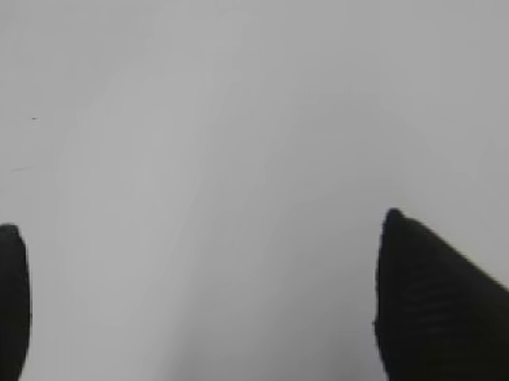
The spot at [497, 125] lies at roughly 42.2 cm from the camera.
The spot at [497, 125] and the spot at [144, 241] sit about 22.8 cm from each other.
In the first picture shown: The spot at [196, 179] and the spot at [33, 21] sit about 16.8 cm from each other.
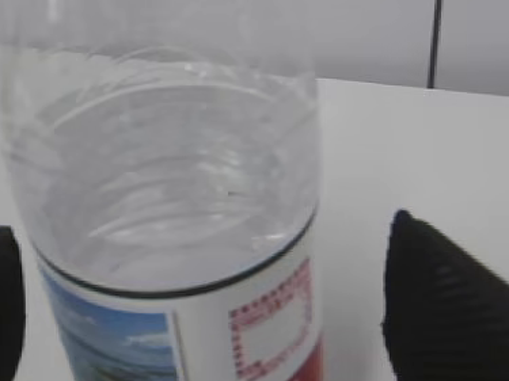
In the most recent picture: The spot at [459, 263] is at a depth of 10.1 cm.
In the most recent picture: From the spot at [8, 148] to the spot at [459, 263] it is 32.3 cm.
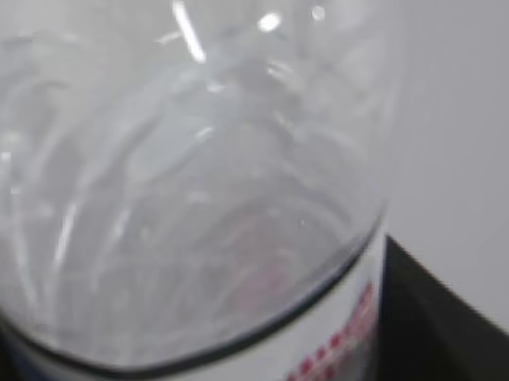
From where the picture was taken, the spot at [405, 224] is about 34.7 cm away.
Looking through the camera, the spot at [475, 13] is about 33.4 cm away.
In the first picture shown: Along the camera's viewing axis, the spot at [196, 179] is 38.2 cm out.
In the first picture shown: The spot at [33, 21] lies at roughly 43.6 cm from the camera.
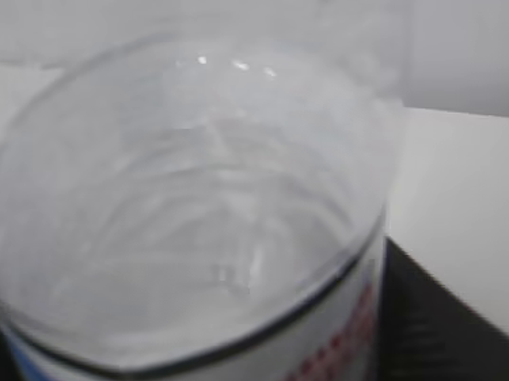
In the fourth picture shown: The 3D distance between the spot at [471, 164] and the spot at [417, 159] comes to 2.4 cm.
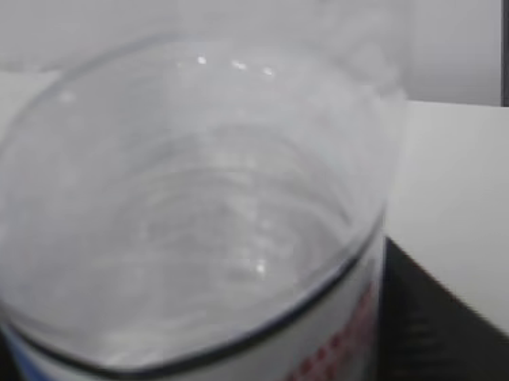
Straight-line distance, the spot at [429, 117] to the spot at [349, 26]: 6.0 cm.
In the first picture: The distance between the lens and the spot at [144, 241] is 35.9 cm.
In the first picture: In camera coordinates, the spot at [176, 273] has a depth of 35.1 cm.
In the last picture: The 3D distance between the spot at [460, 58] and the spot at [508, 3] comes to 3.6 cm.
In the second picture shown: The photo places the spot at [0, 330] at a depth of 10.4 cm.
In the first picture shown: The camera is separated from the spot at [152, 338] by 33.2 cm.
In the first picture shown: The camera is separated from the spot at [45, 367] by 32.1 cm.
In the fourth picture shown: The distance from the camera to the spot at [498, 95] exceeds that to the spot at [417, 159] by 5.1 cm.
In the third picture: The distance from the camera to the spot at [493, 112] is 33.2 cm.
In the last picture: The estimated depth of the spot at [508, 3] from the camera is 31.6 cm.
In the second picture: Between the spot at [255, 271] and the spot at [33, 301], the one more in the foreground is the spot at [255, 271].
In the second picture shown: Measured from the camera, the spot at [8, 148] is 37.3 cm away.
